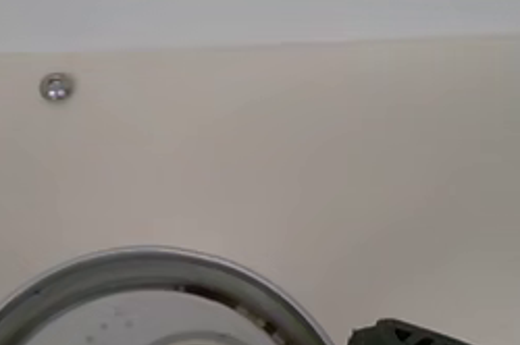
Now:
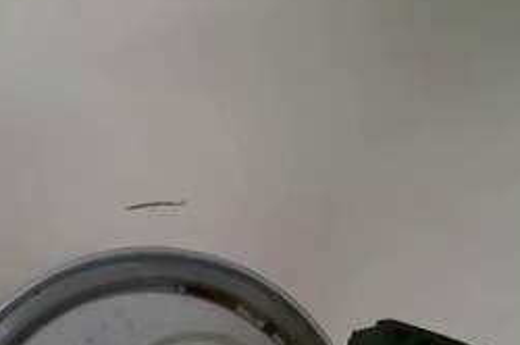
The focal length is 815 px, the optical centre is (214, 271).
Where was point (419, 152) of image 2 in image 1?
out of view
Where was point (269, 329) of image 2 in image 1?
moved
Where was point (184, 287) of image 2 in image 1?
moved
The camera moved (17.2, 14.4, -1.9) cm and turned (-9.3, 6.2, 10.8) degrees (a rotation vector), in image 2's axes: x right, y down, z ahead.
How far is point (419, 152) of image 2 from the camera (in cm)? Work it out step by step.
Same point in image 1: out of view, so can't triangulate
Depth ≈ 33.4 cm
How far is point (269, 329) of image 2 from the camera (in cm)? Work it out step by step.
Same point in image 1: it moved, so can't triangulate
Depth ≈ 10.7 cm
